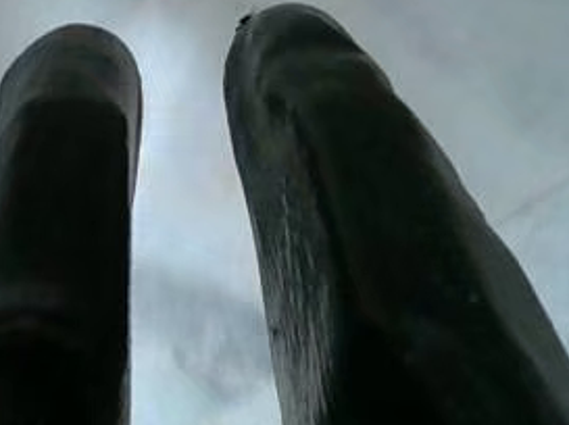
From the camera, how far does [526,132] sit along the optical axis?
0.762m

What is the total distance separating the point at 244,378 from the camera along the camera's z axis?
718 mm

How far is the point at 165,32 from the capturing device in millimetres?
636

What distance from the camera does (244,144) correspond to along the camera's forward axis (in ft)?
0.309

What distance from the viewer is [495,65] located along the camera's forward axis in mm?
739

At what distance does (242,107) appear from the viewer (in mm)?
93

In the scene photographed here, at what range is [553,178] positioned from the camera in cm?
77.9

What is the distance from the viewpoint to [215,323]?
0.698m
